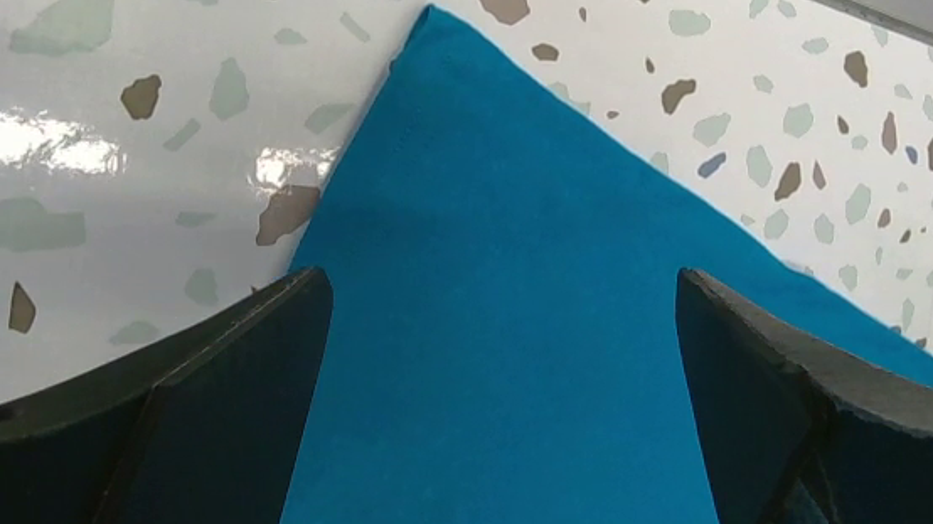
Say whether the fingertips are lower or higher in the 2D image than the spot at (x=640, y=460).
higher

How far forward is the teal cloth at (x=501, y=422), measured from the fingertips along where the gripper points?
8 mm

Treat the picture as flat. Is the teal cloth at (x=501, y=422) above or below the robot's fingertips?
below

